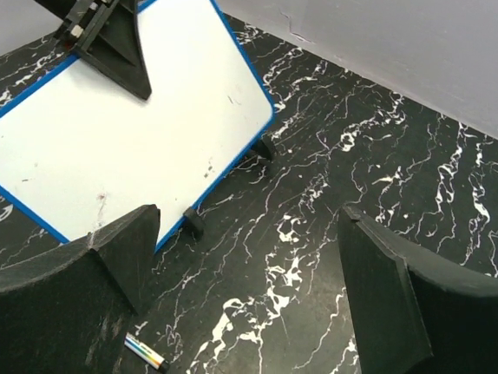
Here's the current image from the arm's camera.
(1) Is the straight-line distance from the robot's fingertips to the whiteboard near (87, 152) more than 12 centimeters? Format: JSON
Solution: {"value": true}
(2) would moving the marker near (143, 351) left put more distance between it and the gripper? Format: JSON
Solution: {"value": true}
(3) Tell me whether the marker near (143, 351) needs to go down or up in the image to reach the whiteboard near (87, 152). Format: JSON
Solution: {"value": "up"}
